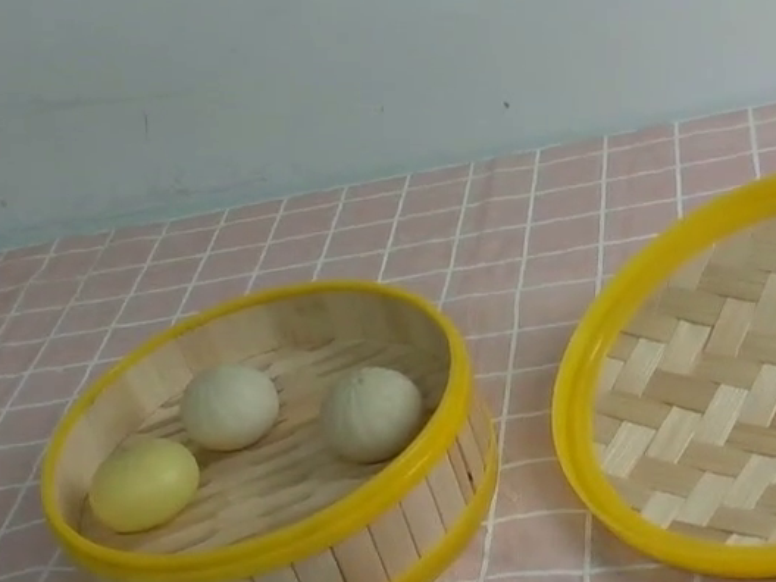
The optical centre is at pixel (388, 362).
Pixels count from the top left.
(1) Determine the vector, in inches, from the camera's origin to the yellow bun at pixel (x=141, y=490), with components along x right, y down, z forward.
Solution: (-4.8, 2.5, 26.1)
